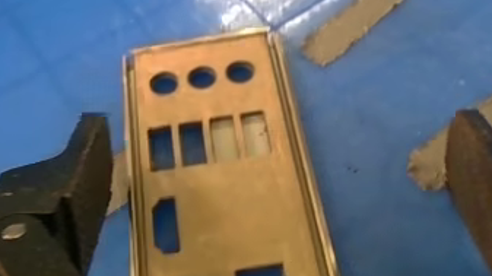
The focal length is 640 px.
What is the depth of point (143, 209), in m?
0.160
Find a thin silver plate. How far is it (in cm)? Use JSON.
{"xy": [228, 232], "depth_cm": 15.4}
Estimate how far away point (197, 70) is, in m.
0.186
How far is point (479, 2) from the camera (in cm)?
19.5
